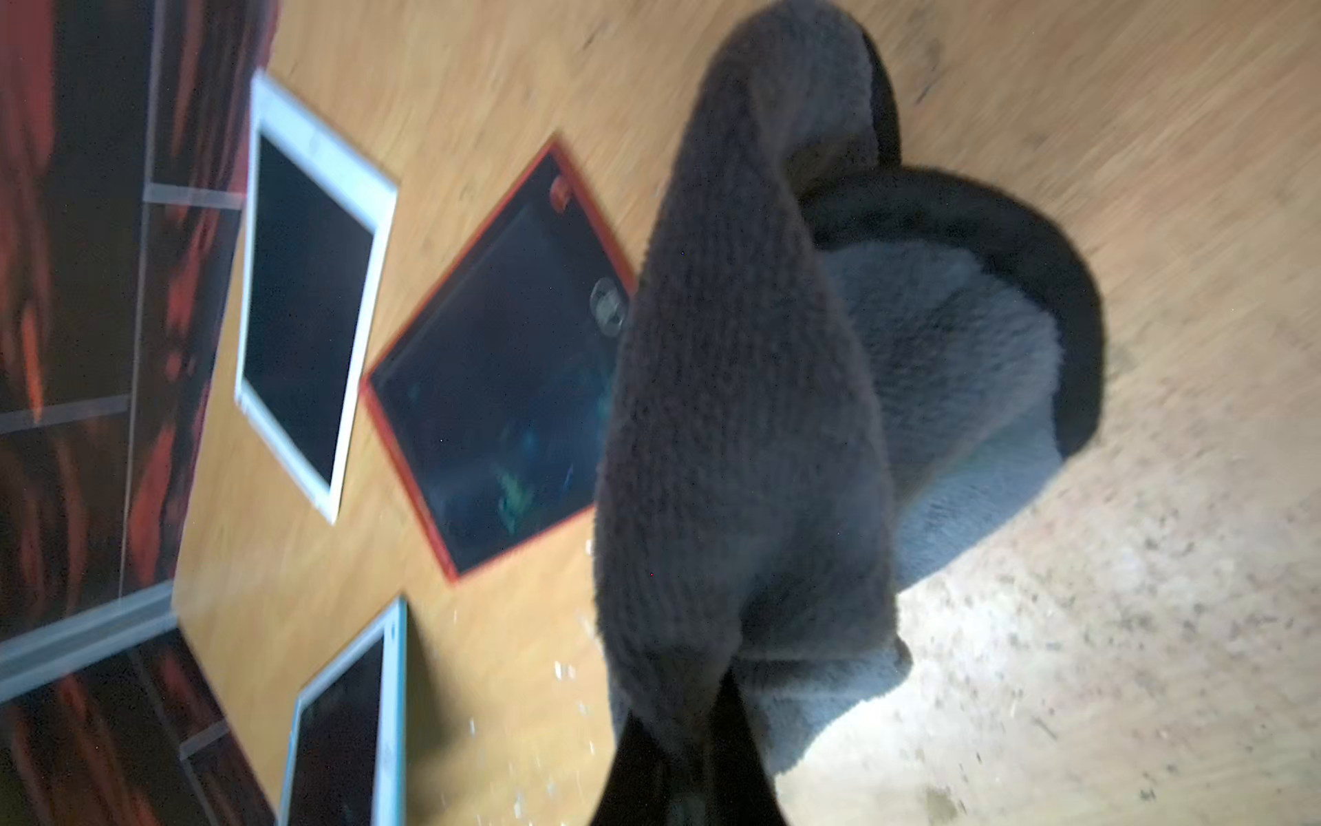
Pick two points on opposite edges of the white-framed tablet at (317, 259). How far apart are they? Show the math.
Real size ≈ 26.0 cm
Opposite edges: (305, 492), (325, 124)
Size in the image = √((325 − 305)² + (492 − 124)²) = 369 px
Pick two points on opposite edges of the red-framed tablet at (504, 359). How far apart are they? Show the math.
Real size ≈ 14.1 cm
Opposite edges: (453, 264), (586, 509)
Size in the image = √((586 − 453)² + (509 − 264)²) = 279 px
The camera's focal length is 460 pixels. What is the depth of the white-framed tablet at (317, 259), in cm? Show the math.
Depth = focal length × real size / size in the image = 460 × 26.0 / 369 = 32.4 cm
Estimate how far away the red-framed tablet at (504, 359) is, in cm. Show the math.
Depth = focal length × real size / size in the image = 460 × 14.1 / 279 = 23.2 cm
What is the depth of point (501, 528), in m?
0.264
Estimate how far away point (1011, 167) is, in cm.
12.9
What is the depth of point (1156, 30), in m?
0.112
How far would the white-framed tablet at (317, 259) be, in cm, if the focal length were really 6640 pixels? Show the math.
Depth = focal length × real size / size in the image = 6640 × 26.0 / 369 = 467.9 cm
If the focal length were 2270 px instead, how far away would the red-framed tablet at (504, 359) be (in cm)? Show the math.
Depth = focal length × real size / size in the image = 2270 × 14.1 / 279 = 114.7 cm
